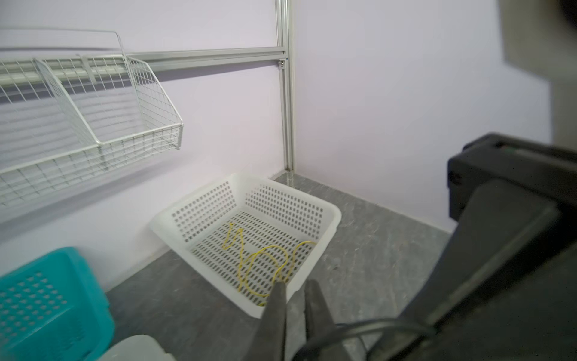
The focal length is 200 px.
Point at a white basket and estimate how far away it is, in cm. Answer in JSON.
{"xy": [283, 217], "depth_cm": 53.2}
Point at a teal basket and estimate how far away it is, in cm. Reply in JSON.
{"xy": [57, 324], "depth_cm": 36.4}
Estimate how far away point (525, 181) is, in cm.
7.1
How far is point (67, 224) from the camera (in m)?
0.38
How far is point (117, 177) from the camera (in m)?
0.42
